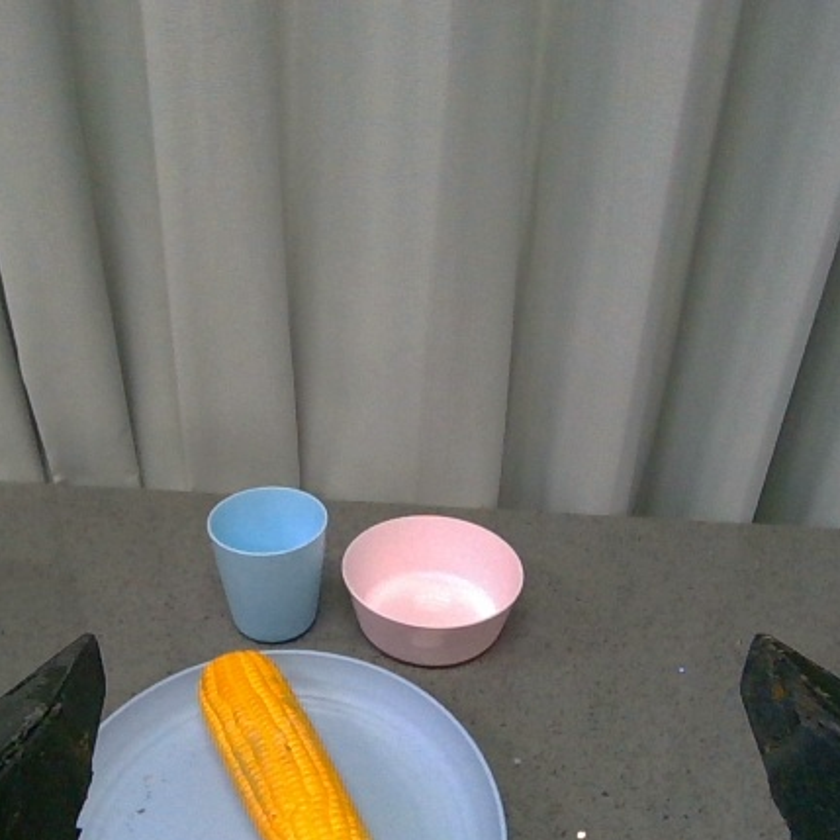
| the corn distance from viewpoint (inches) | 14.7 |
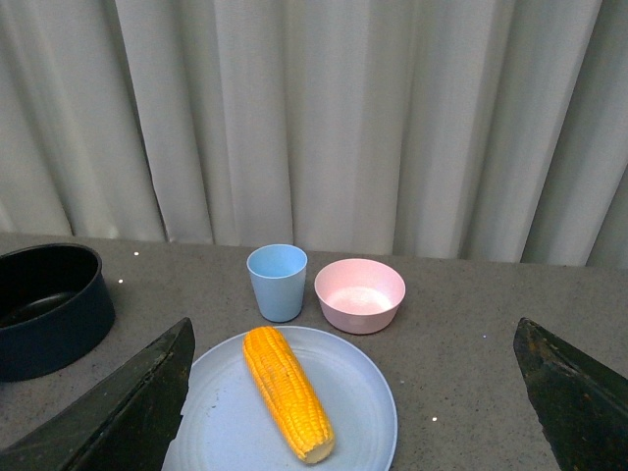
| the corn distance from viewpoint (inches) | 14.9 |
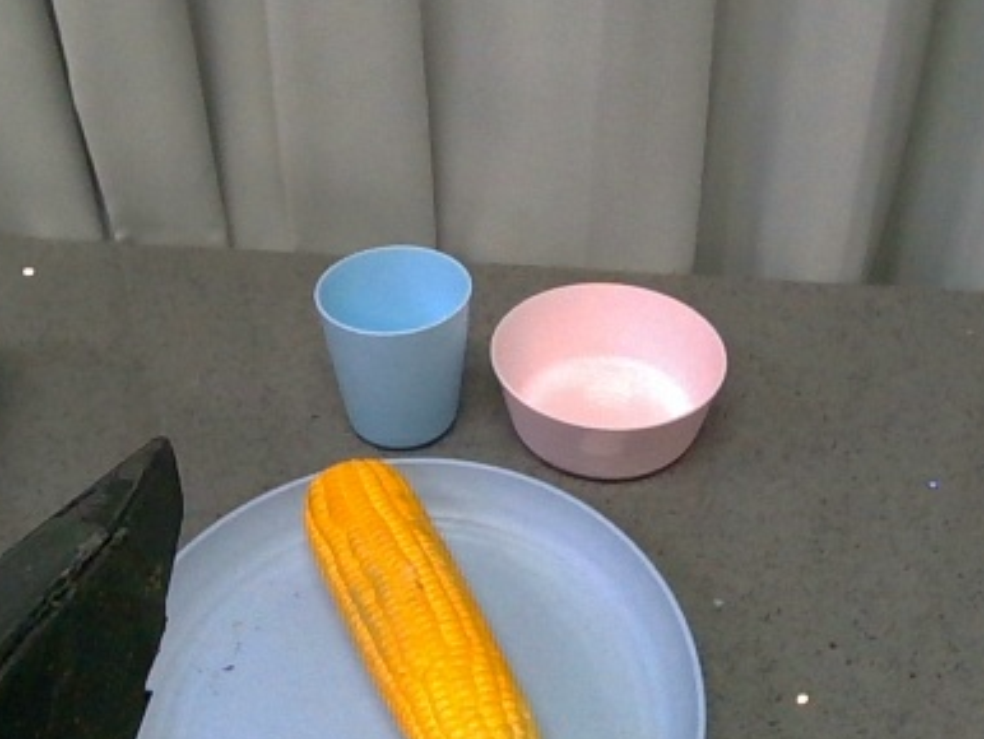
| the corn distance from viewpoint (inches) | 14.0 |
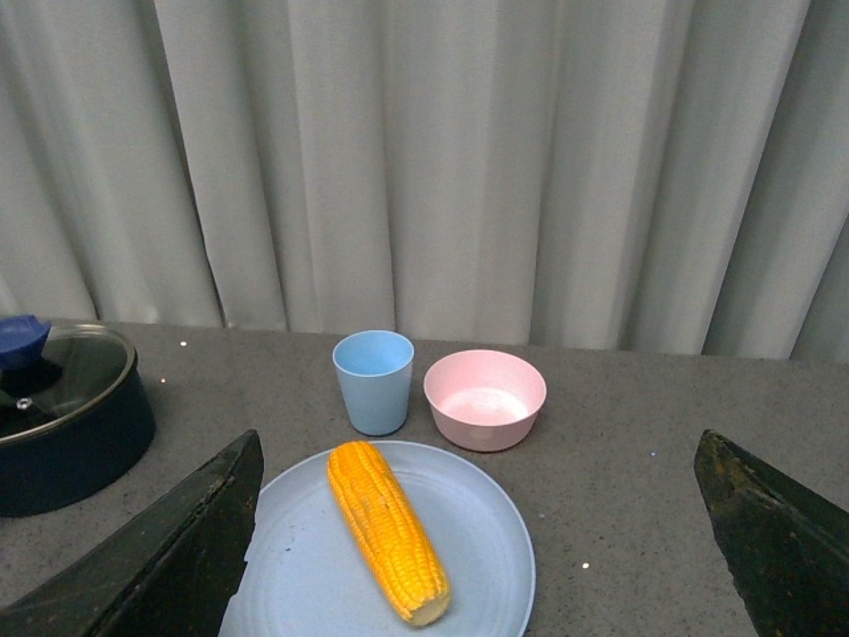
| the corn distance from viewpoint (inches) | 14.7 |
